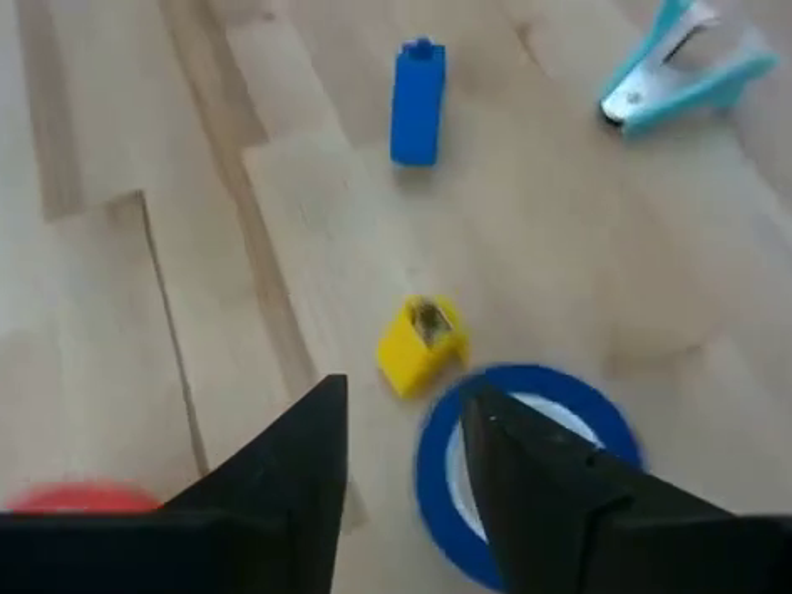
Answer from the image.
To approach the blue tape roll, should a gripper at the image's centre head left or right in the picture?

Right

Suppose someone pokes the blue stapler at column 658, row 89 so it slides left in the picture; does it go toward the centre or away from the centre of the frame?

Toward the centre

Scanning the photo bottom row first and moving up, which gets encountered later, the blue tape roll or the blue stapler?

The blue stapler

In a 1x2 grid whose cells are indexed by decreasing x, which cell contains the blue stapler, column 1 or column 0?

Column 0

